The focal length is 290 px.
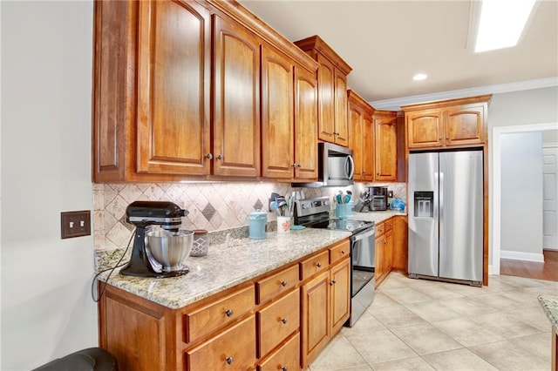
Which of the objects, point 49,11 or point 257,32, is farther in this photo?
point 257,32

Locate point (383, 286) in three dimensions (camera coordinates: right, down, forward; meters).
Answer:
(1.31, 1.26, 3.59)

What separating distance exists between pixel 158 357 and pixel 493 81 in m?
4.58

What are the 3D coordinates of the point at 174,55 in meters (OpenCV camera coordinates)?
(-0.49, -0.61, 1.33)

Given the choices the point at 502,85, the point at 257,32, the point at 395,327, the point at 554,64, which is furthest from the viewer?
the point at 502,85

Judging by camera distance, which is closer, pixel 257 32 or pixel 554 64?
pixel 257 32

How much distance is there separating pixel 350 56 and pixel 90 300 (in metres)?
2.97

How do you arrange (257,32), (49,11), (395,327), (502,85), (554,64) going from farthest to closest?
1. (502,85)
2. (554,64)
3. (395,327)
4. (257,32)
5. (49,11)

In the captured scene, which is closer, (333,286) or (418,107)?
(333,286)

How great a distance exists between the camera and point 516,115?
3.80 m

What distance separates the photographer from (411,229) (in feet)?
12.7

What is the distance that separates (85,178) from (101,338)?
762 mm

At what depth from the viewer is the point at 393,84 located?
3.81 m

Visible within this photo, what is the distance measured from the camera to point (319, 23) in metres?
2.34

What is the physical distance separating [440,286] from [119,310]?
370 cm

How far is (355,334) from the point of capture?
2.44 meters

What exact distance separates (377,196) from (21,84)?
161 inches

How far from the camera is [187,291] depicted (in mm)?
1092

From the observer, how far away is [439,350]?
7.30ft

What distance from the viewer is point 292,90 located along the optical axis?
221cm

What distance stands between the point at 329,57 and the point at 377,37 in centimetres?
45

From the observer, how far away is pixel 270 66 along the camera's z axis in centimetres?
199

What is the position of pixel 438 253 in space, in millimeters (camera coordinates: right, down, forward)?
(2080, 895, 3740)
